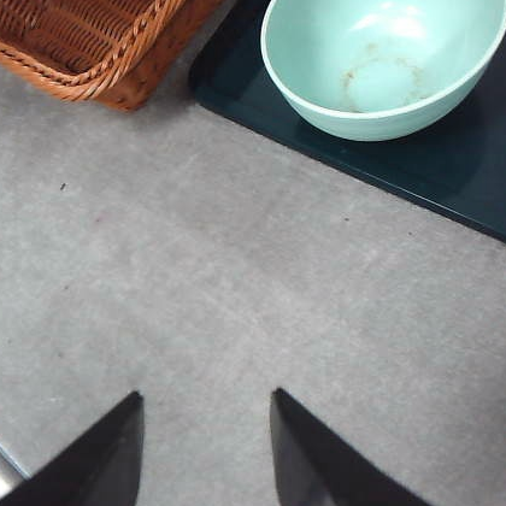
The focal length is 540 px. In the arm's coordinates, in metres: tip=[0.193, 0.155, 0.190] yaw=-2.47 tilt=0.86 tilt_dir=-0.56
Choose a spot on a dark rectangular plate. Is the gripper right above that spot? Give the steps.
Dark rectangular plate: pixel (496, 165)
Spot straight below the gripper: (327, 472)
Gap right in the image ≈ 0.102 m
Gap up in the image ≈ 0.150 m
Image right, in the arm's axes = (cos(yaw), sin(yaw)) = (cos(-2.47), sin(-2.47)) = (-0.783, -0.622)
Image up, in the arm's axes = (-sin(yaw), cos(yaw)) = (0.622, -0.783)
Move = gap right · image right + gap up · image up = 0.102 · (-0.783, -0.622) + 0.150 · (0.622, -0.783) = (0.013, -0.181) m
Goal = tip + move = (0.193, 0.155) + (0.013, -0.181) = (0.206, -0.026) m
Distance to move = √(0.013² + (-0.181)²) = 0.181 m
Lined up (within 0.02 m)? 0.181 ≥ 0.02, so no
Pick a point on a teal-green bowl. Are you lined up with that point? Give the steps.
Teal-green bowl: pixel (372, 65)
Spot straight below the gripper: (327, 472)
Gap right in the image ≈ 0.049 m
Gap up in the image ≈ 0.227 m
Image right, in the arm's axes = (cos(yaw), sin(yaw)) = (cos(-2.47), sin(-2.47)) = (-0.783, -0.622)
Image up, in the arm's axes = (-sin(yaw), cos(yaw)) = (0.622, -0.783)
Move = gap right · image right + gap up · image up = 0.049 · (-0.783, -0.622) + 0.227 · (0.622, -0.783) = (0.103, -0.208) m
Goal = tip + move = (0.193, 0.155) + (0.103, -0.208) = (0.296, -0.053) m
Distance to move = √(0.103² + (-0.208)²) = 0.232 m
Lined up (within 0.02 m)? 0.232 ≥ 0.02, so no
